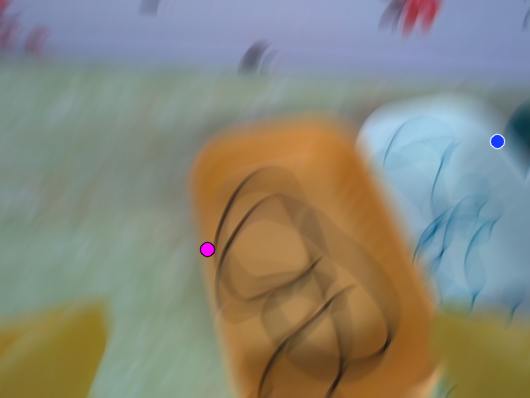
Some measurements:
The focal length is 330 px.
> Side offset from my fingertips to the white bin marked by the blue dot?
9.4 in to the right
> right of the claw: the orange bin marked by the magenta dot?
no
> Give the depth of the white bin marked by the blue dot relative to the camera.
13.3 in
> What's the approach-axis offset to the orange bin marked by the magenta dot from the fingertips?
5.1 in
